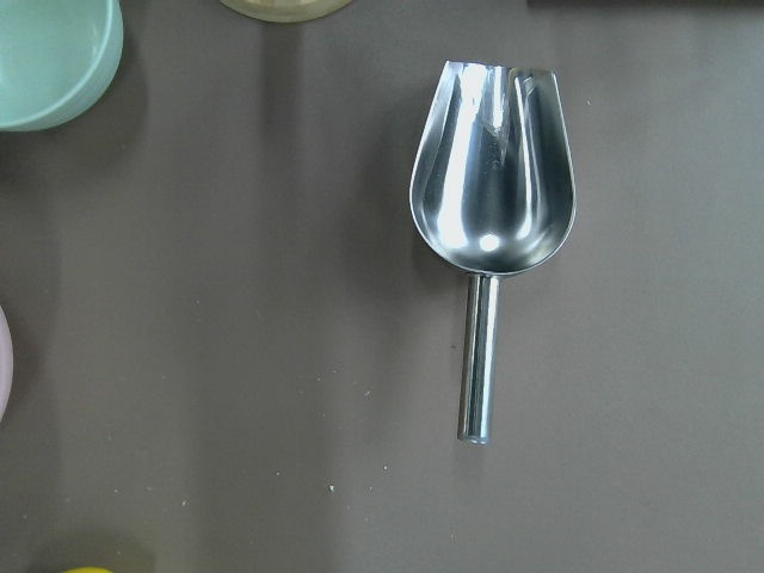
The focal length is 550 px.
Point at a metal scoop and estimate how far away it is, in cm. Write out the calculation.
Pixel: (492, 197)
Endpoints: (468, 441), (505, 67)
Span in the image = sqrt((505 - 468)**2 + (441 - 67)**2) = 376 px
Physical span ~ 23.3 cm
Depth = focal length * physical span / span in the image = 550 * 23.3 / 376 = 34.1 cm
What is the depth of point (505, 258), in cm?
32.6
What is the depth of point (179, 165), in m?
0.367
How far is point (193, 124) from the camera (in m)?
0.368
